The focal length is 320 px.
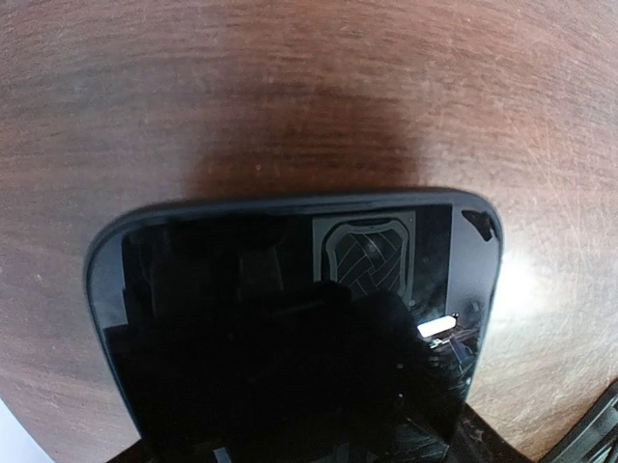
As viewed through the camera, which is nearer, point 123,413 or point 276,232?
point 276,232

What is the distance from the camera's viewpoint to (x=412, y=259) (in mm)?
68

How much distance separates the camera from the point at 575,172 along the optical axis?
7.3 centimetres

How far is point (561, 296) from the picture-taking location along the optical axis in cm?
9.3

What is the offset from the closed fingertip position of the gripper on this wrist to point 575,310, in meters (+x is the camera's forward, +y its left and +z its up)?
(0.004, -0.100, 0.026)

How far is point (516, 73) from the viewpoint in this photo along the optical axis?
61 mm

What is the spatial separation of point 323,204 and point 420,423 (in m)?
0.06

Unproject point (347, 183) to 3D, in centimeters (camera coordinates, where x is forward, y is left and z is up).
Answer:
(6.9, -0.6, 1.2)

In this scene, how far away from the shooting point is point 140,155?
62 millimetres

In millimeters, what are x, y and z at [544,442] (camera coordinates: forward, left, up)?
(152, -151, -134)

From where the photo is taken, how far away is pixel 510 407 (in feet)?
0.39

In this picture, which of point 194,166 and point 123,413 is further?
point 123,413

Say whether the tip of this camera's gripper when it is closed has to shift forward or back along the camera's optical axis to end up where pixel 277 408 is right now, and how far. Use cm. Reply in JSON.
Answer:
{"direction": "back", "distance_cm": 2.7}

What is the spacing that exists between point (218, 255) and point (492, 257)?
0.219 feet

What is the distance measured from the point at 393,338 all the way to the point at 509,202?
0.05 meters

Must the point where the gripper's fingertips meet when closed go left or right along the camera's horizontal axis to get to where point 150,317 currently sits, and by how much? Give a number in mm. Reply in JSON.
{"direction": "left", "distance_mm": 36}

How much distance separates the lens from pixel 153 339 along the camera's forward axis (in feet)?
0.20

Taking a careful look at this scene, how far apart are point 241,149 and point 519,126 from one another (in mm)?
67

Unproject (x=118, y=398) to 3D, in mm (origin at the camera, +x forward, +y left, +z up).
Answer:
(93, 72, -57)

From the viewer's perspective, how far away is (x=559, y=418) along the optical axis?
0.454 feet

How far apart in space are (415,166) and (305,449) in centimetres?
7.2

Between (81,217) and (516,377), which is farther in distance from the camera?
(516,377)

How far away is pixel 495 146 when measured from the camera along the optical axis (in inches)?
2.69

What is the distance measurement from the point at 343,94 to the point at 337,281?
0.04m

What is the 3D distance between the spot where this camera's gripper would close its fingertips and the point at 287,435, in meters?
0.03
